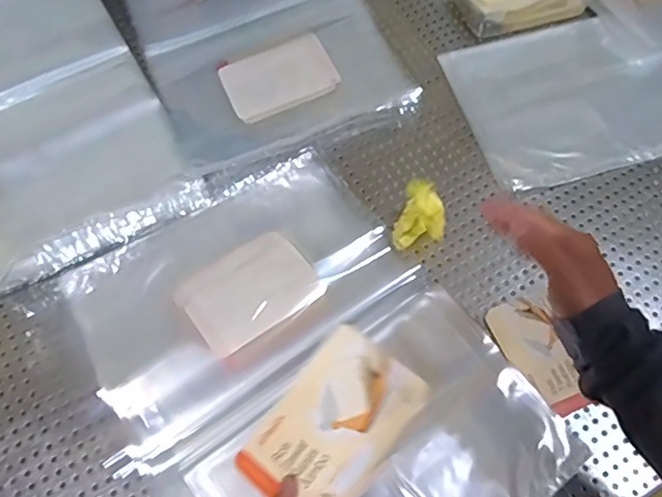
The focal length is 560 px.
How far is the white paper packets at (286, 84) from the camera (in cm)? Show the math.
Endpoints: (228, 100), (331, 58)
Actual span ≈ 14.5 cm
Apparent span = √((331 − 228)² + (100 − 58)²) = 111 px
Distance from the camera = focal length × actual span / apparent span = 560 × 14.5 / 111 = 73.2 cm
